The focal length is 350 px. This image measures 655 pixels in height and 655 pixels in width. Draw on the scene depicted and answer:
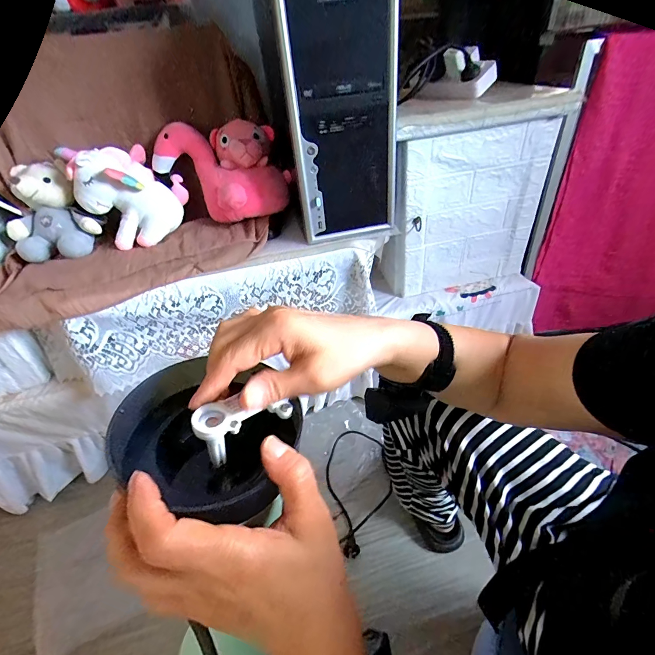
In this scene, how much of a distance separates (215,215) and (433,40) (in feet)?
1.76

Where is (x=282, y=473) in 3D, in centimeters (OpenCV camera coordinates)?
(-2.5, 8.0, 19.1)

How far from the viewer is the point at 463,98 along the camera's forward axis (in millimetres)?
749

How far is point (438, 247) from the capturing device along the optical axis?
0.86 m

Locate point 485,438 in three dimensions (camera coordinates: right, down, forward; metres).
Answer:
(0.190, 0.133, 0.416)

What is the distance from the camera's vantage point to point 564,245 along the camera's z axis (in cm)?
96.6

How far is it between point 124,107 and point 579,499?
1015mm

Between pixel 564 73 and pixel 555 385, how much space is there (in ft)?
4.01

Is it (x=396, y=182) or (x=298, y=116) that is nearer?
(x=298, y=116)

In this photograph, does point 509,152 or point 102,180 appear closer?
point 102,180

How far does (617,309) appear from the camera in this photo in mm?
1107

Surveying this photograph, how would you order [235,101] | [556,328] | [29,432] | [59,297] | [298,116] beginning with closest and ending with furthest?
[298,116] < [59,297] < [235,101] < [29,432] < [556,328]

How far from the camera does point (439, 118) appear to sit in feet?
2.19

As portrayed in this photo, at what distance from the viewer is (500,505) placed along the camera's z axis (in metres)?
0.40

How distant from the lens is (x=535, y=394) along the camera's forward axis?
31.2 centimetres

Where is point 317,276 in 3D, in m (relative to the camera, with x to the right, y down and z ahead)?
(-0.020, -0.106, 0.723)

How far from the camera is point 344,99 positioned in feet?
1.94

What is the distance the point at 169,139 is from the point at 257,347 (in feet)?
2.22

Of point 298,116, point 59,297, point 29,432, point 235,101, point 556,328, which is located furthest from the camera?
point 556,328

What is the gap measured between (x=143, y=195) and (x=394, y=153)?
1.637 feet

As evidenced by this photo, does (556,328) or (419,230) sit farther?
(556,328)

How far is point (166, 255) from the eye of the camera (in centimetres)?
68.5

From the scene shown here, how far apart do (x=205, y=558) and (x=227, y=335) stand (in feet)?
0.42
